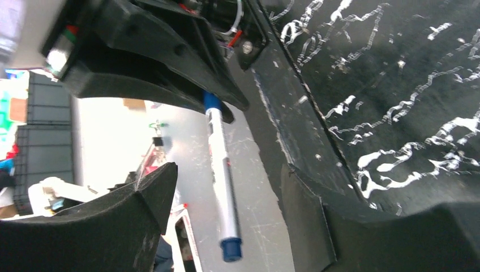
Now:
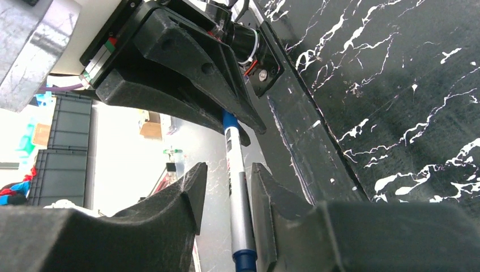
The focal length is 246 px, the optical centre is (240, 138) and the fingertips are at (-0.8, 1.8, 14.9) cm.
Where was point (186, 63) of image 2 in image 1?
[156, 47]
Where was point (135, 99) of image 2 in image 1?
[108, 89]
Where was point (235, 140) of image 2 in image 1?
[217, 123]
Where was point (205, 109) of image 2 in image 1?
[184, 91]
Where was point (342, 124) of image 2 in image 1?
[328, 101]
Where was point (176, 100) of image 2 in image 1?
[152, 85]
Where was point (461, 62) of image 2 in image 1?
[448, 37]
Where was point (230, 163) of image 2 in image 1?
[212, 148]
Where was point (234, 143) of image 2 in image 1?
[215, 126]
